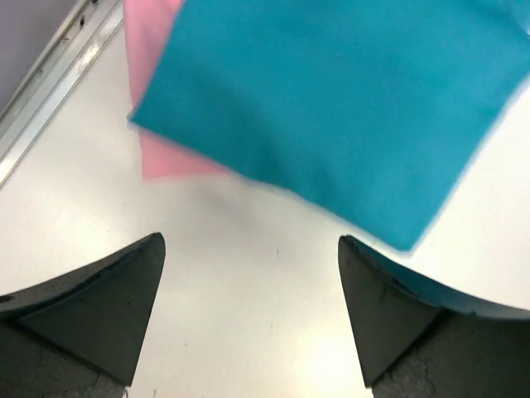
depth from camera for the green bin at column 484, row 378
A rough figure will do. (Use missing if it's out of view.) missing
How far do I shift left or right to line up with the metal rail at column 50, row 83? A rough figure will do. (Use missing if it's out of view.) left 147 millimetres
